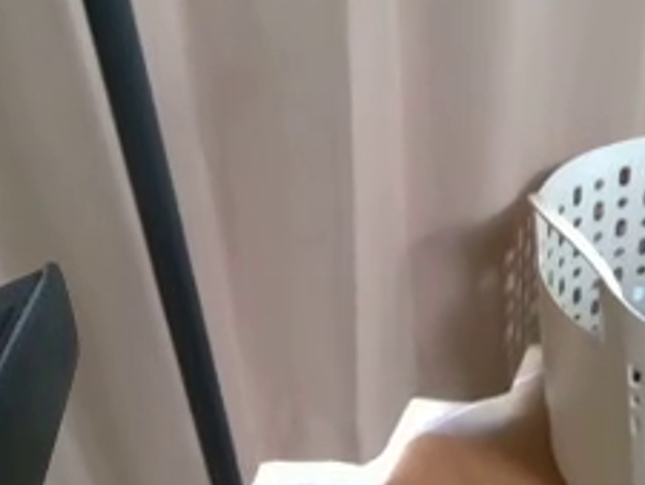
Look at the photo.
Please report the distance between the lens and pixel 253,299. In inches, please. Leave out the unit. 37.7
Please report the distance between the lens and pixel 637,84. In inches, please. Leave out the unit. 40.0
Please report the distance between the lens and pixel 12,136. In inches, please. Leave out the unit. 28.4
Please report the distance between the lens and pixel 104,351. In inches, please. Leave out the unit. 33.1
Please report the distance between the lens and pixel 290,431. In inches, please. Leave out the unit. 41.6
